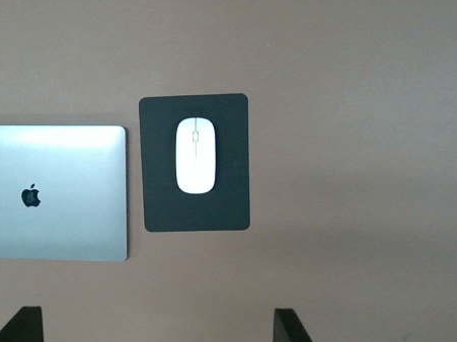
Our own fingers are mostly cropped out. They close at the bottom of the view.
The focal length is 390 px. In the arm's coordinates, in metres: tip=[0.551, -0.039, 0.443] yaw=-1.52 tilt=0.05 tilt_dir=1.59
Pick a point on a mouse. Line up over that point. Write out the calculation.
Mouse: at (196, 131)
Spot straight below the gripper: (191, 195)
Gap right in the picture ≈ 0.010 m
Gap up in the picture ≈ 0.099 m
Picture right, in the arm's axes = (cos(yaw), sin(yaw)) = (cos(-1.52), sin(-1.52)) = (0.051, -0.999)
Picture up, in the arm's axes = (-sin(yaw), cos(yaw)) = (0.999, 0.051)
Move = gap right * picture right + gap up * picture up = 0.010 * (0.051, -0.999) + 0.099 * (0.999, 0.051) = (0.099, -0.005) m
New position = tip + move = (0.551, -0.039) + (0.099, -0.005) = (0.650, -0.044) m
Distance to move = sqrt(0.099^2 + (-0.005)^2) = 0.099 m
Lined up to begin with (within 0.02 m)? 0.099 >= 0.02, so no
